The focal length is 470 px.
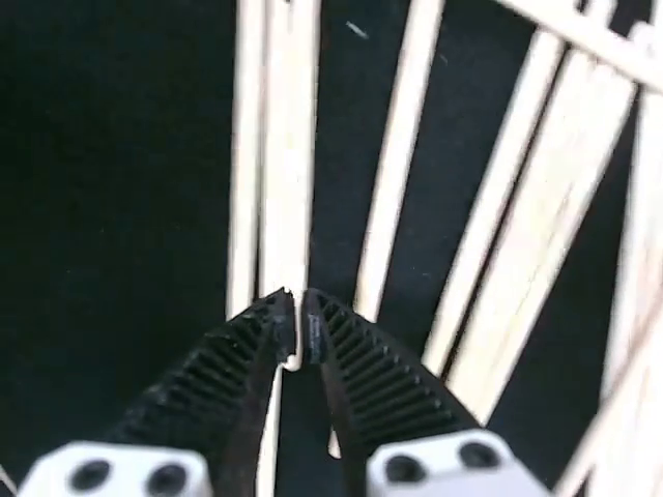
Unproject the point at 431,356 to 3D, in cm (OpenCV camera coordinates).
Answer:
(3.3, 3.6, 14.9)

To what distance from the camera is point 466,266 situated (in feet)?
0.452

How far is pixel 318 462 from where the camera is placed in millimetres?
166

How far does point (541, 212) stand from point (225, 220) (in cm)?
8.9

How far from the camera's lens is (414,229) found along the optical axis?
13.6 cm

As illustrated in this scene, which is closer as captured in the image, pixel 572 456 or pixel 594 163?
pixel 594 163

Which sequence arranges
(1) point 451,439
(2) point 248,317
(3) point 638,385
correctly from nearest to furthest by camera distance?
(1) point 451,439 → (2) point 248,317 → (3) point 638,385

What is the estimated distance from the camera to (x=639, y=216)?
13.3 cm

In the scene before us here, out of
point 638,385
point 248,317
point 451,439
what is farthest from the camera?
point 638,385

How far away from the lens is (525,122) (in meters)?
0.123

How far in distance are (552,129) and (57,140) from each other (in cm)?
13.1

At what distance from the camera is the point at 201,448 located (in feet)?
0.264

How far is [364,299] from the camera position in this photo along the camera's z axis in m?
0.143

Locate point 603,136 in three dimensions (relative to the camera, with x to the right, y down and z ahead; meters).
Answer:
(0.073, -0.028, 0.124)

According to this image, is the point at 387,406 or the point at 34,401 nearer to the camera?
the point at 387,406

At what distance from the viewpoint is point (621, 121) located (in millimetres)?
123

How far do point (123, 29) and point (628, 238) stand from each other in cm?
14.8

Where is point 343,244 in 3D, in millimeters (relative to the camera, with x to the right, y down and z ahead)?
(5, 1, 138)

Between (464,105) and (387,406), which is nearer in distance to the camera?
(387,406)

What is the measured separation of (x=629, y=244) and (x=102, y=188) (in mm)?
151

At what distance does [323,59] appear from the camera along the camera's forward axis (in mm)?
120

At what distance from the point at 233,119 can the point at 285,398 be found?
9.1 cm

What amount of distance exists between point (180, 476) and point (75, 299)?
8.9cm
